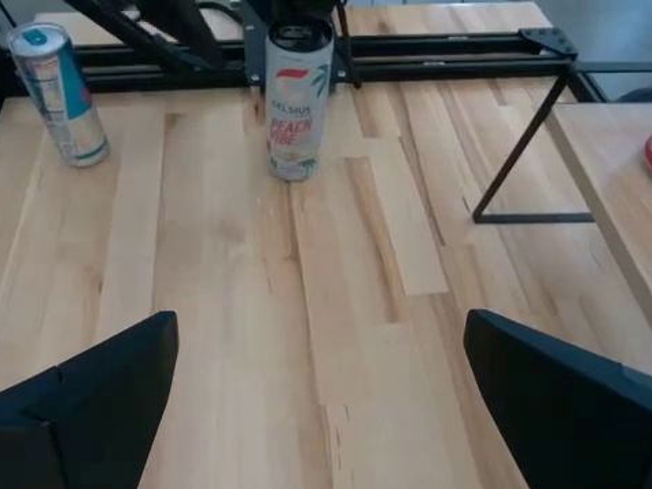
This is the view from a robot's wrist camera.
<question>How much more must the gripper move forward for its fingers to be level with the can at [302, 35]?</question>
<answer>Looks like 303 mm.</answer>
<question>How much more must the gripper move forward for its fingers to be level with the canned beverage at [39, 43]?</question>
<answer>Looks like 322 mm.</answer>
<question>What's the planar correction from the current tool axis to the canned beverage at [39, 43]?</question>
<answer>Move 222 mm left and 89 mm up.</answer>
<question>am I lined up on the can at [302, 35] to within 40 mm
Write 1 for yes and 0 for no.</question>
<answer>0</answer>
